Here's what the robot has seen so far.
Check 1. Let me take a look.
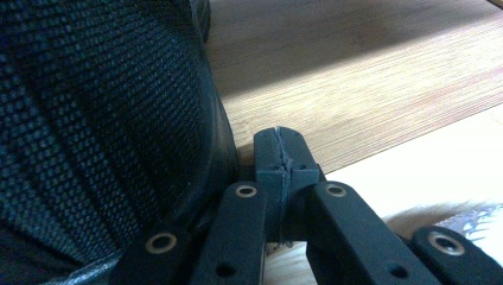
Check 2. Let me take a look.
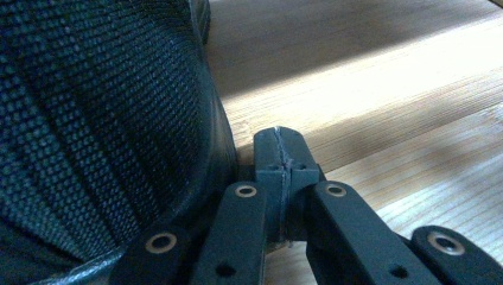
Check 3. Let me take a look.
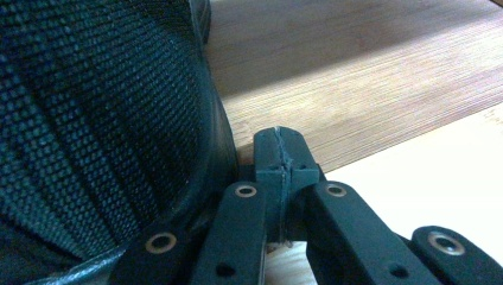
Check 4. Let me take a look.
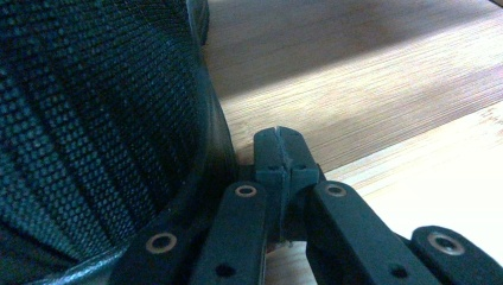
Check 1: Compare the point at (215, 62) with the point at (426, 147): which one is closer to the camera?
The point at (426, 147)
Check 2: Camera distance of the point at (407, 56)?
6.1 inches
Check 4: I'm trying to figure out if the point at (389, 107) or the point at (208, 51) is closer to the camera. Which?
The point at (389, 107)
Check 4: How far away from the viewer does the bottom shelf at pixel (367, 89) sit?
5.5 inches
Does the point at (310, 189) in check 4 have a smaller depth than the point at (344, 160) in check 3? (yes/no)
Yes
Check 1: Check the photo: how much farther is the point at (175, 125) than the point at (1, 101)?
1.1 inches
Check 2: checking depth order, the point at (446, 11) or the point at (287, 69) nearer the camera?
The point at (287, 69)
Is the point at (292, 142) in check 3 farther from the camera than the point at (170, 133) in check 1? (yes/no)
Yes
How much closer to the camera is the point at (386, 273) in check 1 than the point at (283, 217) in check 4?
1.4 inches
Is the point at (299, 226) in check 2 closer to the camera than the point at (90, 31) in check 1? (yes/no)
No
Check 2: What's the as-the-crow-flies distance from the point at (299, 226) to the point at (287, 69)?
3.9 inches
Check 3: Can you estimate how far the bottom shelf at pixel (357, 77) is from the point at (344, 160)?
2.2 inches
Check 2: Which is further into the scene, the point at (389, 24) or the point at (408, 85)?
The point at (389, 24)
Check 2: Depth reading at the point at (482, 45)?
6.2 inches
